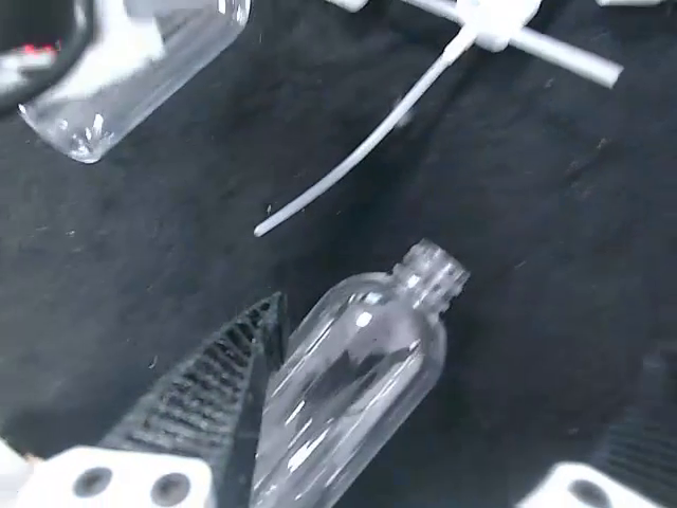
Query: Identify whichever of pixel (x=90, y=165) and the long dip tube near (x=346, y=166) lies farther from the camera.
1. pixel (x=90, y=165)
2. the long dip tube near (x=346, y=166)
Result: 1
Query: Between pixel (x=335, y=234) and the long dip tube near (x=346, y=166), what's the distance?
1. 45 millimeters
2. 26 millimeters
3. 81 millimeters
4. 143 millimeters
Result: 2
Query: What's the camera depth reading for pixel (x=335, y=234)?
1. 113 millimeters
2. 47 millimeters
3. 174 millimeters
4. 73 millimeters
Result: 3
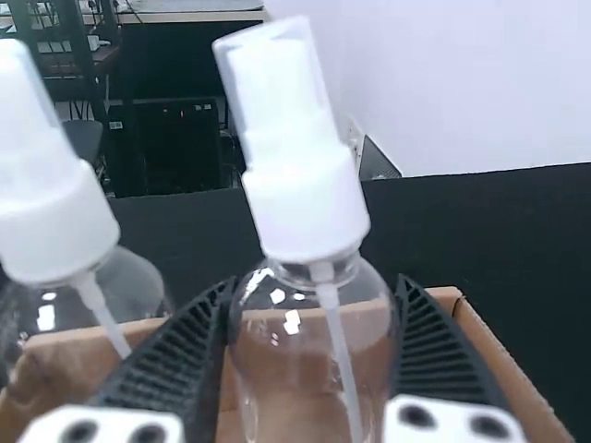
Query: Identify whichever of pixel (x=465, y=78) and pixel (x=546, y=37) lies farther from the camera.
1. pixel (x=546, y=37)
2. pixel (x=465, y=78)
Result: 2
Query: Between pixel (x=465, y=78) and pixel (x=141, y=55), what's the distance?
1. 1721 millimeters
2. 1139 millimeters
Result: 2
Query: What's the camera depth reading for pixel (x=564, y=269)?
1. 140 millimeters
2. 261 millimeters
Result: 2
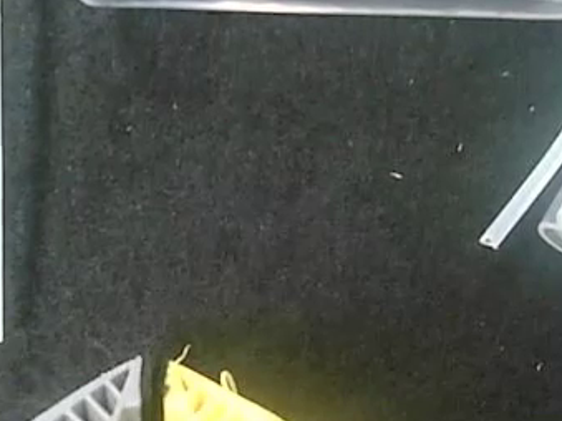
Query: Between pixel (x=150, y=169) and pixel (x=549, y=17), what's the distance?
1. 144 millimeters
2. 77 millimeters
Result: 2
Query: What's the camera depth reading for pixel (x=380, y=32)?
1. 144 millimeters
2. 90 millimeters
Result: 1
